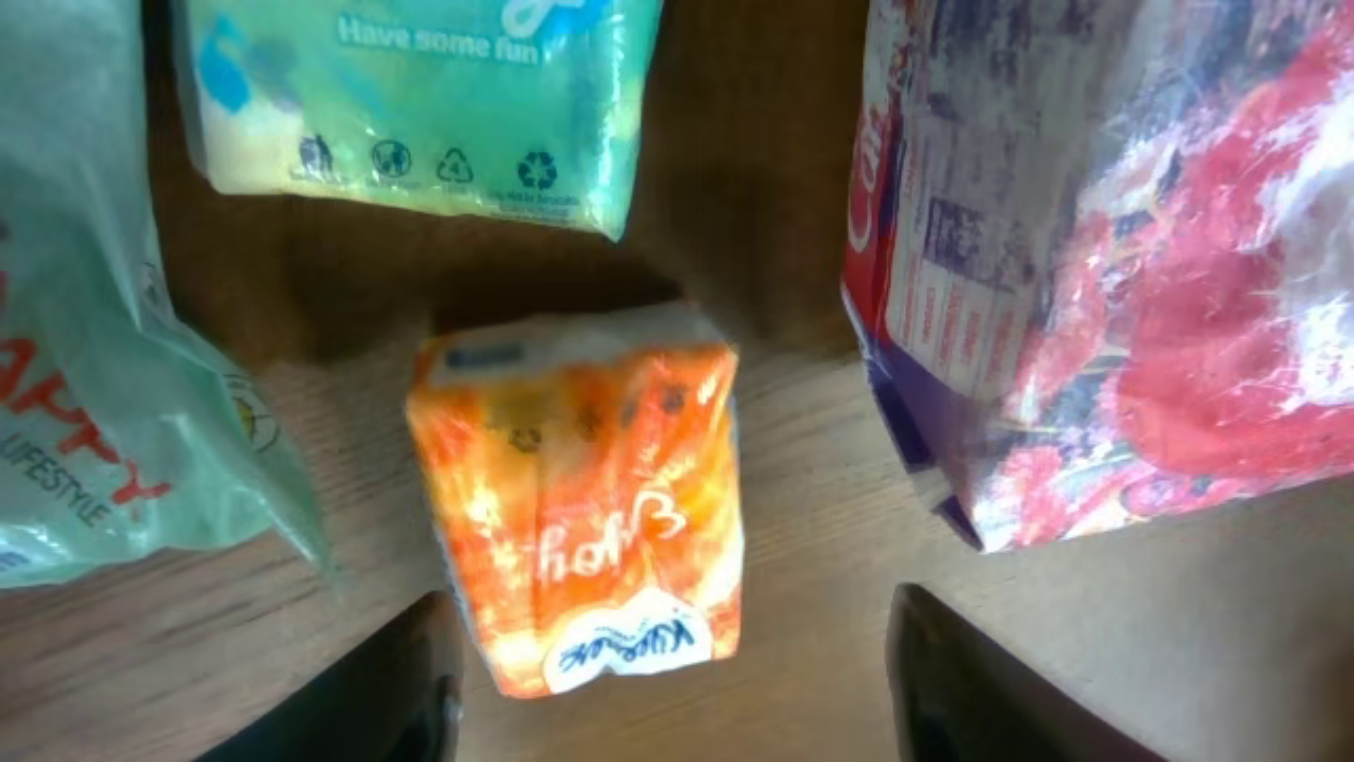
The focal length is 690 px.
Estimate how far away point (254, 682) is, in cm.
15.2
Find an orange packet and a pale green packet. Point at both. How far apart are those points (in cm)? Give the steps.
Orange packet: pixel (572, 409), depth: about 10.5 cm
Pale green packet: pixel (438, 106), depth: about 8.0 cm
Difference in the image plane: about 3.8 cm
Depth difference = 10.5 - 8.0 = 2.5 cm
Total distance = sqrt(difference in the image plane^2 + depth difference^2) = sqrt(3.8^2 + 2.5^2) = 4.5 cm
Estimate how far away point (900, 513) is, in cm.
17.2
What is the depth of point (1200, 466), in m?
0.10
